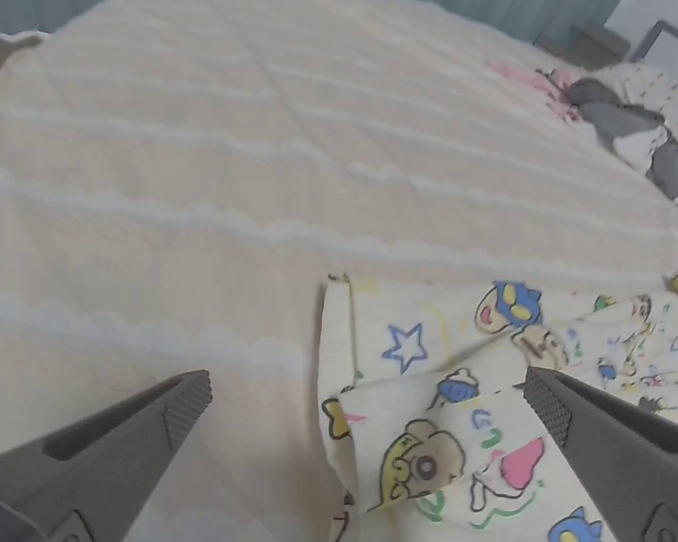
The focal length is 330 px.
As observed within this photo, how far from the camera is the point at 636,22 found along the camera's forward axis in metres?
1.028

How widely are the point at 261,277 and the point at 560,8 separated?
2038 mm

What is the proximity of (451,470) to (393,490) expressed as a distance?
0.082 ft

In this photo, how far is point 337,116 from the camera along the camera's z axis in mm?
291

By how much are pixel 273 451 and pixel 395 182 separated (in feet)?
0.660

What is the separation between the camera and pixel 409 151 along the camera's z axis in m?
0.288

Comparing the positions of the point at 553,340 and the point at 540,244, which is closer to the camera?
the point at 553,340

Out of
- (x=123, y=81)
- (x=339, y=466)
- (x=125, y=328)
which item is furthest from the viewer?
(x=123, y=81)

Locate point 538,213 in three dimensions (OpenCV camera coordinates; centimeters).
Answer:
(19.4, -5.1, 28.9)

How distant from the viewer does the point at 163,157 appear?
20.7 cm

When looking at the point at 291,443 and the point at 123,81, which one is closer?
the point at 291,443

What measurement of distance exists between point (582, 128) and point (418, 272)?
1.856 ft

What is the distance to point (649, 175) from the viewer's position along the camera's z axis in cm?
49.2

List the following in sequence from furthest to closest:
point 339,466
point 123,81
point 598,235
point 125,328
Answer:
1. point 598,235
2. point 123,81
3. point 125,328
4. point 339,466

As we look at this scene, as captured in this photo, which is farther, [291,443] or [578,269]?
[578,269]

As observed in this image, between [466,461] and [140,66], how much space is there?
39.1cm

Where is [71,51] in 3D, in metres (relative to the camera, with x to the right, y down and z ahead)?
(-0.294, -0.216, 0.253)

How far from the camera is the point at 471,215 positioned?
256mm

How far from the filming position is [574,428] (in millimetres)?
70

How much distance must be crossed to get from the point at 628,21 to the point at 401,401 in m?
2.231

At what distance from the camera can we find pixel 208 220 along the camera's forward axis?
7.46 inches

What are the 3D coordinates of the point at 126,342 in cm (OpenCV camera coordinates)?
(-9.6, 3.5, 14.0)

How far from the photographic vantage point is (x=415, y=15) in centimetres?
69.5
